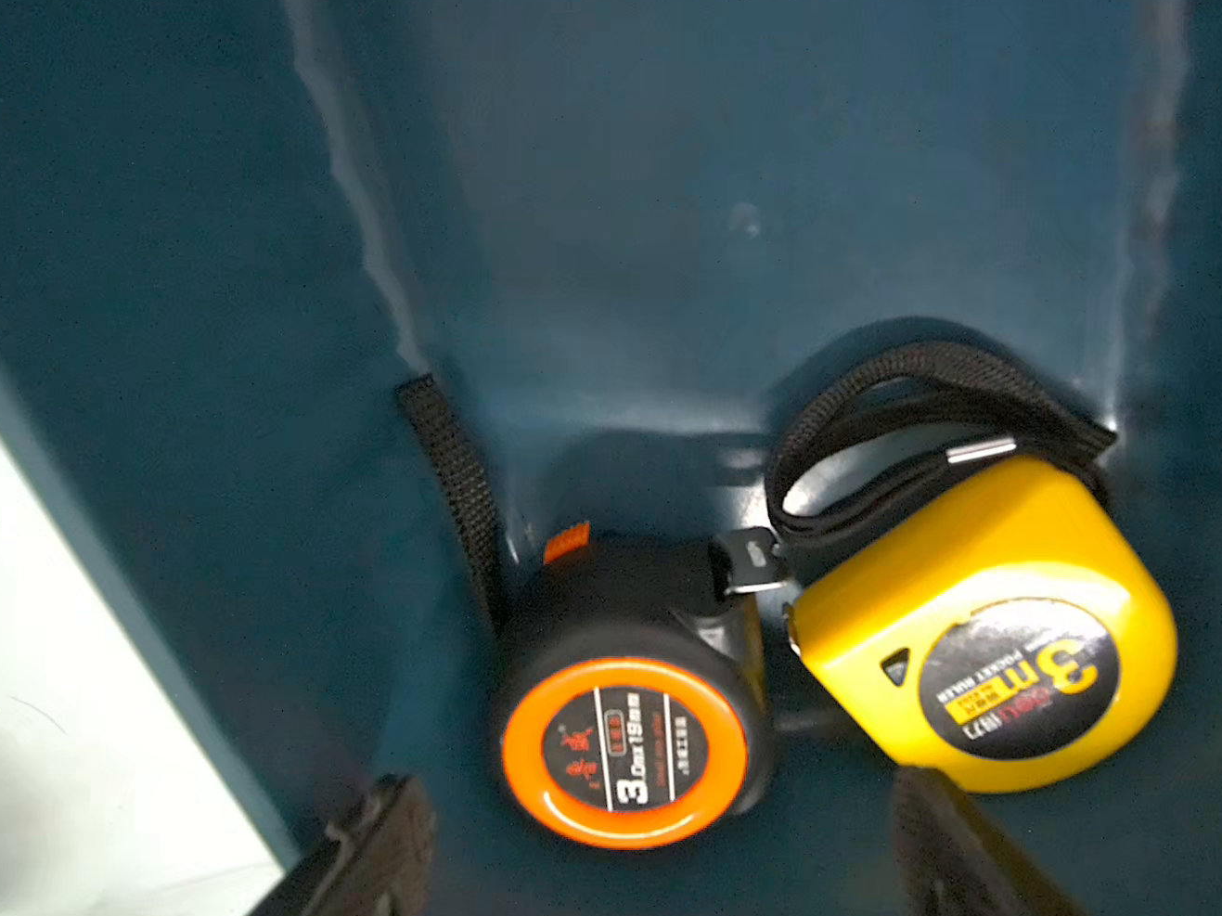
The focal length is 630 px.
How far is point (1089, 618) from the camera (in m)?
0.107
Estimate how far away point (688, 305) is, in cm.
11.8
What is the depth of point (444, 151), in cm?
11.1
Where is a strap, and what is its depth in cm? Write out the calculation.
Location: (978, 391)
Edges: (916, 343), (944, 490)
Size in the image = √((944 − 916)² + (490 − 343)²) = 150 px
Physical size ≈ 2.7 cm
Distance = focal length × physical size ÷ size in the image = 630 × 2.7 ÷ 150 = 11.3 cm
